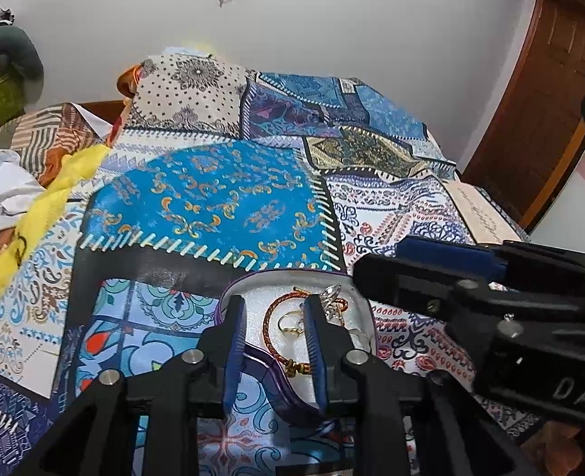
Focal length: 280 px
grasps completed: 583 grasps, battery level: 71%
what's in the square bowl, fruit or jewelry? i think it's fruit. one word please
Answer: jewelry
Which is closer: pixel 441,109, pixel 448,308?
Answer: pixel 448,308
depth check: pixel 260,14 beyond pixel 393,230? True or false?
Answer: true
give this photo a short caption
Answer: gripper over a bowl of jewelry
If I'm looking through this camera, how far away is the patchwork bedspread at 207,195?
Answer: 24.8 cm
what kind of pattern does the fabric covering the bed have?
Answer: it's a patchwork of mixed floral and paisley-style prints.
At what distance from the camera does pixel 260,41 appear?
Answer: 112.2 cm
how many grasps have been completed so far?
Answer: 583 grasps have been completed so far.
